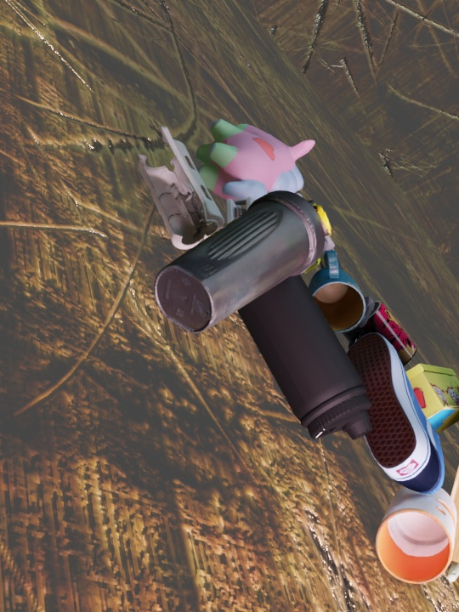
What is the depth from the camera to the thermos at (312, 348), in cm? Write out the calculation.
Edges: (269, 290), (353, 439)
Actual span parallel to the image plane ≈ 19.6 cm
Apparent span = sqrt((353 - 269)^2 + (439 - 290)^2) = 171 px
Focal length ≈ 780 px
Distance = focal length * actual span / apparent span = 780 * 19.6 / 171 = 89.4 cm
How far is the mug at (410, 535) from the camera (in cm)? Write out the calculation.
Edges: (415, 492), (415, 584)
Actual span parallel to the image plane ≈ 10.4 cm
Apparent span = 584 - 492 = 92 px
Distance = focal length * actual span / apparent span = 780 * 10.4 / 92 = 88.2 cm
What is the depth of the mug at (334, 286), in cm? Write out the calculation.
Edges: (324, 253), (365, 322)
Actual span parallel to the image plane ≈ 12.2 cm
Apparent span = sqrt((365 - 324)^2 + (322 - 253)^2) = 80 px
Distance = focal length * actual span / apparent span = 780 * 12.2 / 80 = 119.0 cm
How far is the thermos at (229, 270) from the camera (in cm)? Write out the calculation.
Edges: (160, 310), (321, 215)
Actual span parallel to the image plane ≈ 19.3 cm
Apparent span = sqrt((321 - 160)^2 + (310 - 215)^2) = 187 px
Distance = focal length * actual span / apparent span = 780 * 19.3 / 187 = 80.5 cm
